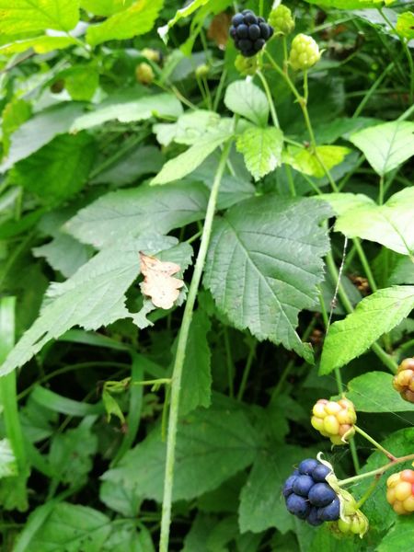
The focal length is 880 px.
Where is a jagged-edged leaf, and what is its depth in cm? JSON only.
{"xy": [269, 265], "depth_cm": 28.2}
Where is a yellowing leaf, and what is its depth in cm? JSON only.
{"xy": [160, 281], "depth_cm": 27.8}
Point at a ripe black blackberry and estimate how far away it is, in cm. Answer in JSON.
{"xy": [249, 32], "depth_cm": 28.9}
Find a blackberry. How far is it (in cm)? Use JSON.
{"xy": [311, 493], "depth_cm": 22.2}
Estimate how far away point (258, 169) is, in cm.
28.4
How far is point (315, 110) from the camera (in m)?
0.38
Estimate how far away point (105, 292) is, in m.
0.28
